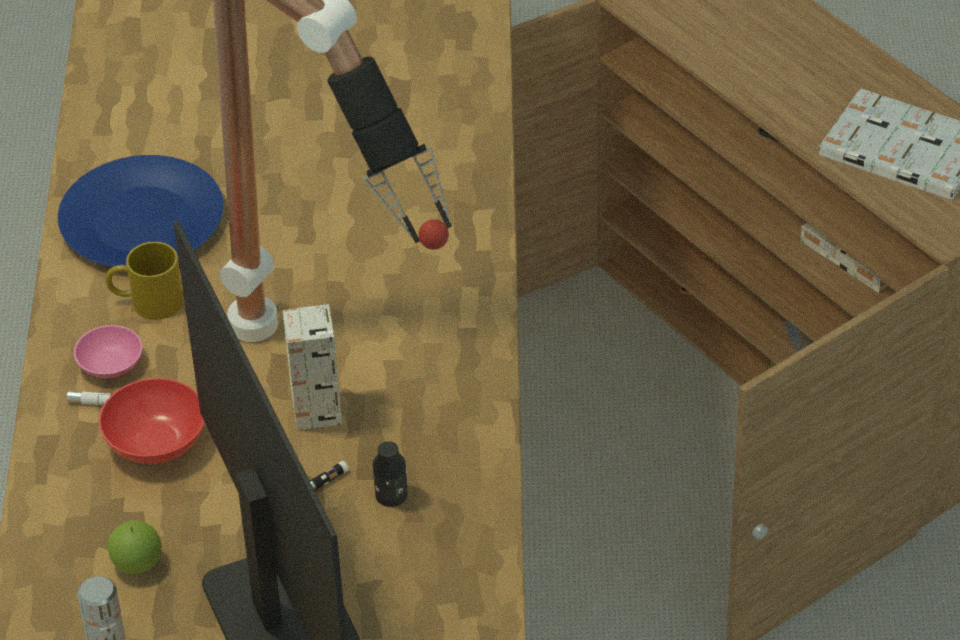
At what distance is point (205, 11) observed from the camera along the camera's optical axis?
4.993 meters

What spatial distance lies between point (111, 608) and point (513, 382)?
759 mm

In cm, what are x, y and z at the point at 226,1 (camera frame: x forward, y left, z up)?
(395.3, 34.6, 43.4)

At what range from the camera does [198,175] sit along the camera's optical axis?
4668 mm

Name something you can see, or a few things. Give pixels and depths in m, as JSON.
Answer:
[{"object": "mug", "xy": [151, 280], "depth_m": 4.405}, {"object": "bowl", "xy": [108, 351], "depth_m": 4.414}]

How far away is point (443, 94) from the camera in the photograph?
482.0 centimetres

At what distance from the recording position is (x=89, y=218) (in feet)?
15.164

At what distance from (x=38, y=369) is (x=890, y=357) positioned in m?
1.379

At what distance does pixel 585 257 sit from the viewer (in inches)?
221.48

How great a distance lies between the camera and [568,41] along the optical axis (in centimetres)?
522.1

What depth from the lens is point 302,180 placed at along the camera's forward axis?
4680 millimetres

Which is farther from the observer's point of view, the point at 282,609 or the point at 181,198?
the point at 181,198

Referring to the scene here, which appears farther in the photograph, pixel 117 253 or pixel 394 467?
pixel 117 253

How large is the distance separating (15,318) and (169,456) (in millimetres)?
1483

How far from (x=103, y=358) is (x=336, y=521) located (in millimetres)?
494

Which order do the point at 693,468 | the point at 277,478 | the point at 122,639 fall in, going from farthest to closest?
1. the point at 693,468
2. the point at 122,639
3. the point at 277,478

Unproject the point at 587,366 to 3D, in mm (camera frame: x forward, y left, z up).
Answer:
(5471, -203, -88)

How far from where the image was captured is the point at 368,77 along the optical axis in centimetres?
396.0
